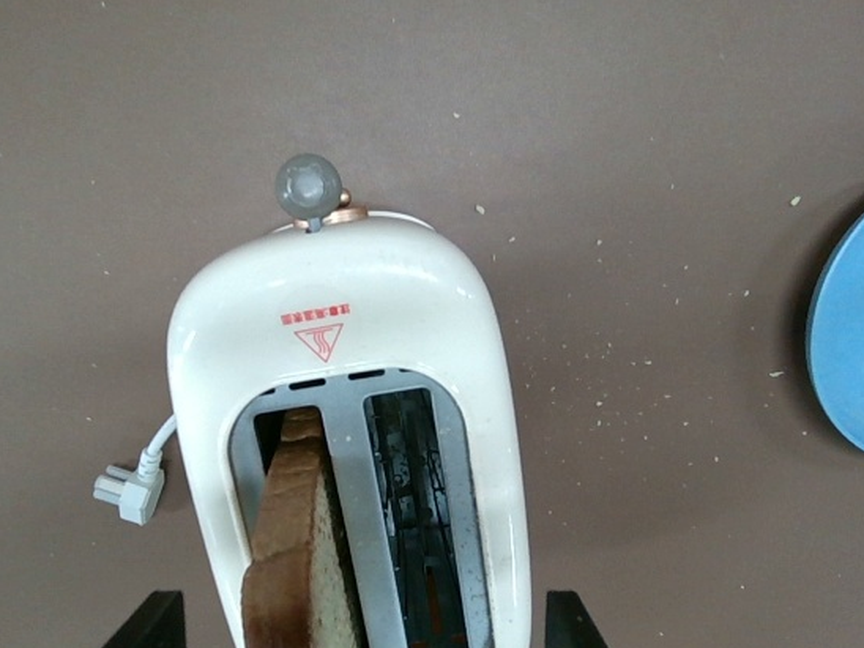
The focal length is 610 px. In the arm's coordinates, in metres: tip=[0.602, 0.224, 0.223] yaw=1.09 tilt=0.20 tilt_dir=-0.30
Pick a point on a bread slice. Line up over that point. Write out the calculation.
Bread slice: pixel (300, 626)
Spot straight below the gripper: (371, 480)
Gap right in the picture ≈ -0.019 m
Gap up in the picture ≈ -0.012 m
Picture right, in the arm's axes = (cos(yaw), sin(yaw)) = (cos(1.09), sin(1.09)) = (0.462, 0.887)
Picture up, in the arm's axes = (-sin(yaw), cos(yaw)) = (-0.887, 0.462)
Move = gap right * picture right + gap up * picture up = -0.019 * (0.462, 0.887) + (-0.012) * (-0.887, 0.462) = (0.002, -0.022) m
New position = tip + move = (0.602, 0.224) + (0.002, -0.022) = (0.604, 0.202) m
Length of the move = sqrt(0.002^2 + (-0.022)^2) = 0.022 m
Lined up already (within 0.02 m)? 0.022 >= 0.02, so no
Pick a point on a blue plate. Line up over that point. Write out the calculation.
Blue plate: pixel (858, 309)
Spot straight below the gripper: (371, 480)
Gap right in the picture ≈ 0.311 m
Gap up in the picture ≈ 0.029 m
Picture right, in the arm's axes = (cos(yaw), sin(yaw)) = (cos(1.09), sin(1.09)) = (0.462, 0.887)
Picture up, in the arm's axes = (-sin(yaw), cos(yaw)) = (-0.887, 0.462)
Move = gap right * picture right + gap up * picture up = 0.311 * (0.462, 0.887) + 0.029 * (-0.887, 0.462) = (0.118, 0.289) m
New position = tip + move = (0.602, 0.224) + (0.118, 0.289) = (0.720, 0.513) m
Length of the move = sqrt(0.118^2 + 0.289^2) = 0.312 m
Lined up already (within 0.02 m)? 0.312 >= 0.02, so no
